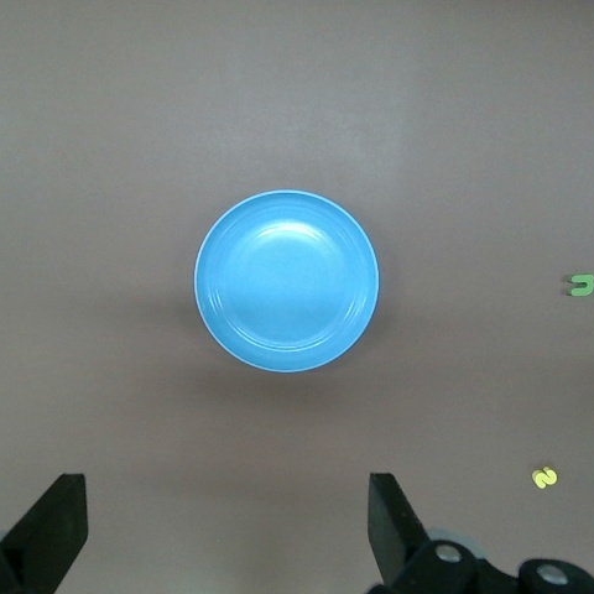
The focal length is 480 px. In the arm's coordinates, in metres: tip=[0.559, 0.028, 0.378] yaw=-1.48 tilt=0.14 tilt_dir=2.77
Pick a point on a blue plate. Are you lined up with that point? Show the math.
Blue plate: at (286, 281)
Where the gripper would land: (270, 285)
Error right in the picture ≈ 0.017 m
Error up in the picture ≈ 0.004 m
Picture right, in the arm's axes = (cos(yaw), sin(yaw)) = (cos(-1.48), sin(-1.48)) = (0.091, -0.996)
Picture up, in the arm's axes = (-sin(yaw), cos(yaw)) = (0.996, 0.091)
Move = error right * picture right + error up * picture up = 0.017 * (0.091, -0.996) + 0.004 * (0.996, 0.091) = (0.006, -0.017) m
Goal = tip + move = (0.559, 0.028) + (0.006, -0.017) = (0.565, 0.011) m
Distance to move = sqrt(0.006^2 + (-0.017)^2) = 0.018 m
Lined up (within 0.02 m)? 0.018 < 0.02, so yes
